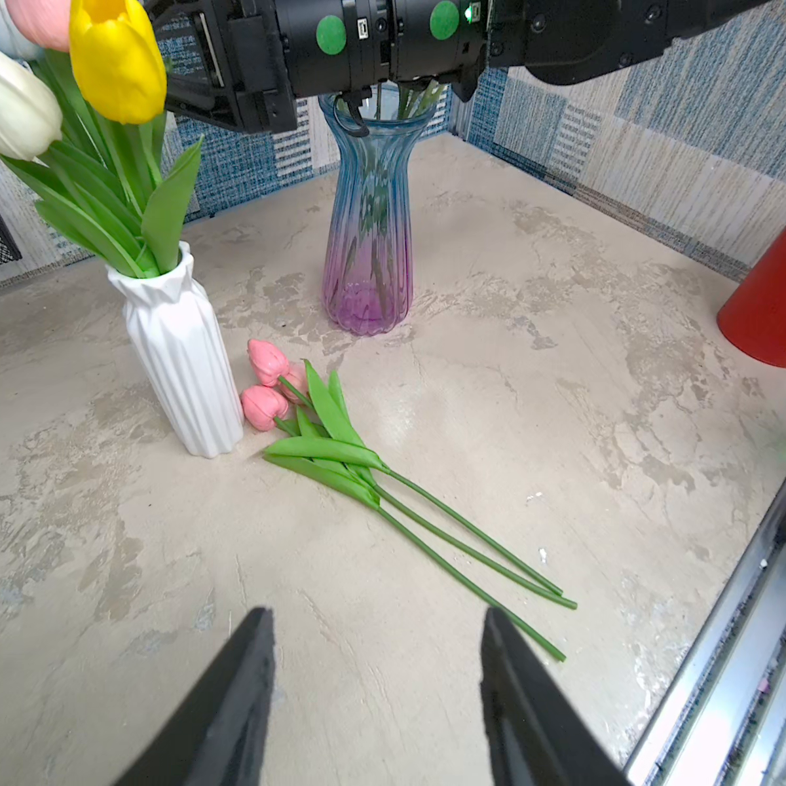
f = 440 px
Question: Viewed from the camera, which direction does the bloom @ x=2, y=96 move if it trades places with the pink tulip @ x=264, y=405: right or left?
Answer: right

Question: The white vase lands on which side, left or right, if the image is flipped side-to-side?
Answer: right

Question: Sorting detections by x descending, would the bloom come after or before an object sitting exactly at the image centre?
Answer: after

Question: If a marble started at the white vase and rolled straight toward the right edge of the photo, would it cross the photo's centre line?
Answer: yes

